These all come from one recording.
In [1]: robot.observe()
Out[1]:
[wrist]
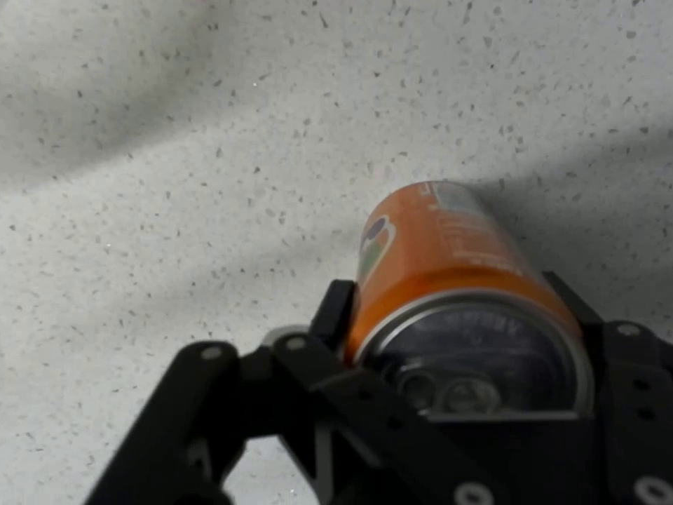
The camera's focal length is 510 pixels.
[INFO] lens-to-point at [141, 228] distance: 22.1 centimetres
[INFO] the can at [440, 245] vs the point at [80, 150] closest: The can at [440, 245]
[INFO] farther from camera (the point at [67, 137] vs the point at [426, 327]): The point at [67, 137]
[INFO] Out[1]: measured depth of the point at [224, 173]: 21.1 centimetres
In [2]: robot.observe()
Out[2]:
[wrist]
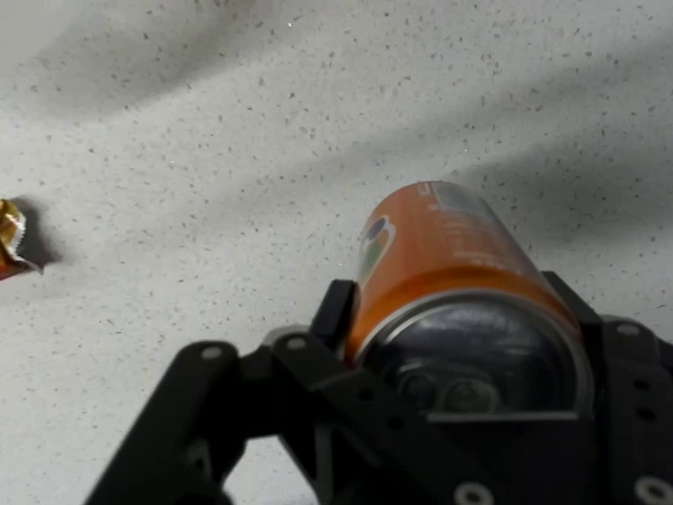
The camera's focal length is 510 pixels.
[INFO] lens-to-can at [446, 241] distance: 13.4 centimetres
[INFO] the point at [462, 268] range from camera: 11.8 centimetres
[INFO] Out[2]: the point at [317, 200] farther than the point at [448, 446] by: 20.9 centimetres
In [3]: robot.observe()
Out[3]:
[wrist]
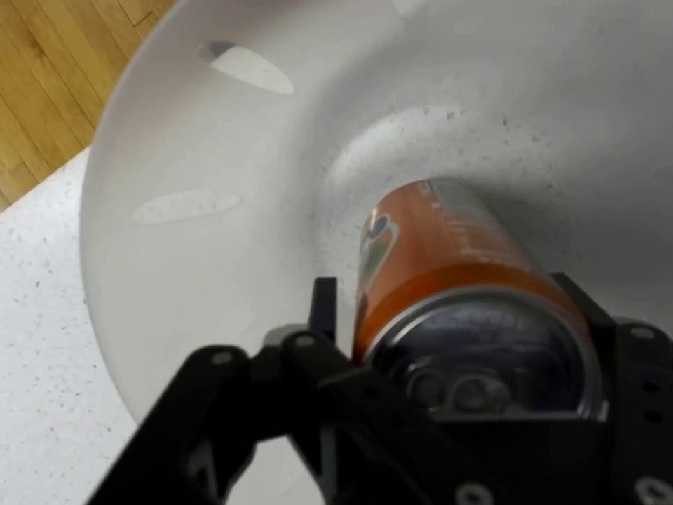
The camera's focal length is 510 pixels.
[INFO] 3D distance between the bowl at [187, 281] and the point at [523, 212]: 13.4 centimetres
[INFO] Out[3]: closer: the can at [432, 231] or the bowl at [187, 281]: The can
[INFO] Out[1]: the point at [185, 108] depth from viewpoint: 20.3 centimetres
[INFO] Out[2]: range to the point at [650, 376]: 9.8 centimetres
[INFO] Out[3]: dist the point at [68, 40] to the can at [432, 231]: 137.4 centimetres
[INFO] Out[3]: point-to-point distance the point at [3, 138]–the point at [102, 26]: 43.0 centimetres
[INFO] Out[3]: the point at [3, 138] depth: 136.4 centimetres
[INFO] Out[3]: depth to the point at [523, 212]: 20.6 centimetres
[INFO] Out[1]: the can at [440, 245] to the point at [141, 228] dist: 14.0 centimetres
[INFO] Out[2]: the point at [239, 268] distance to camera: 30.8 centimetres
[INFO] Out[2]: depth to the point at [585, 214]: 28.9 centimetres
